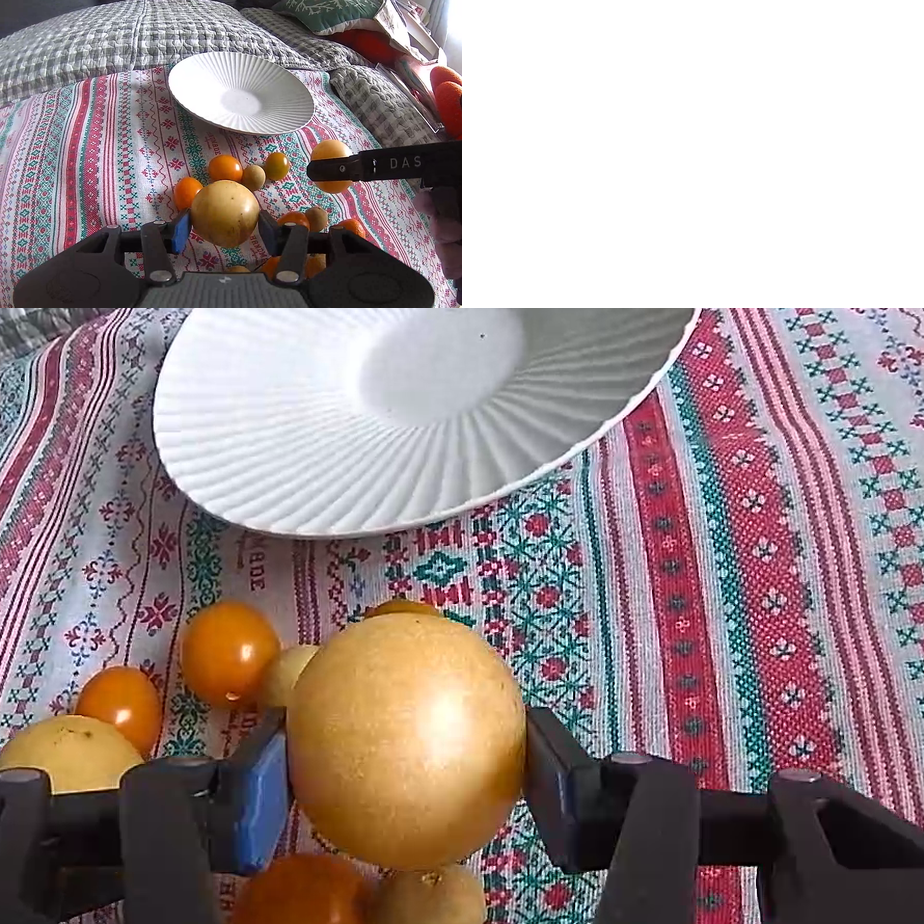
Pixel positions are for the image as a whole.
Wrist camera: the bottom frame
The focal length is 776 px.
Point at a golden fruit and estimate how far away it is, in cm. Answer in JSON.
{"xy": [410, 741], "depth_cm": 11.6}
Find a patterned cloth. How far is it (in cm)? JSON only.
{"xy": [882, 487], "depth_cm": 18.7}
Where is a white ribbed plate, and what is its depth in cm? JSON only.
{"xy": [249, 424], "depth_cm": 28.1}
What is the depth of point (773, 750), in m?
0.170
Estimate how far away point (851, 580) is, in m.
0.184
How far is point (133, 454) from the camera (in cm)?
32.7
